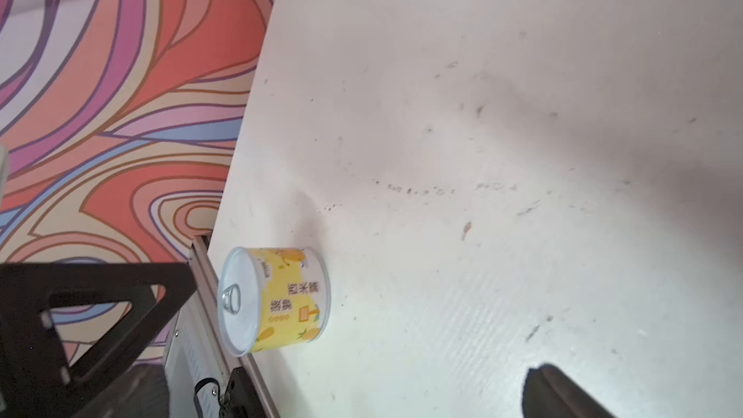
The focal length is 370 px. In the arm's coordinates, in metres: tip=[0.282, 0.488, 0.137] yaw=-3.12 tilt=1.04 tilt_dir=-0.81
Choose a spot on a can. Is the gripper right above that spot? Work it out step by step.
Can: at (275, 295)
Spot straight below the gripper: (548, 336)
Offset right in the picture ~ -0.170 m
Offset up in the picture ~ 0.011 m
Picture right, in the arm's axes = (cos(yaw), sin(yaw)) = (cos(-3.12), sin(-3.12)) = (-1.000, -0.022)
Picture up, in the arm's axes = (-sin(yaw), cos(yaw)) = (0.022, -1.000)
Move = offset right * picture right + offset up * picture up = -0.170 * (-1.000, -0.022) + 0.011 * (0.022, -1.000) = (0.170, -0.007) m
New position = tip + move = (0.282, 0.488) + (0.170, -0.007) = (0.452, 0.481) m
Length of the move = sqrt(0.170**2 + (-0.007)**2) = 0.170 m
Lined up (within 0.02 m)? 0.170 >= 0.02, so no
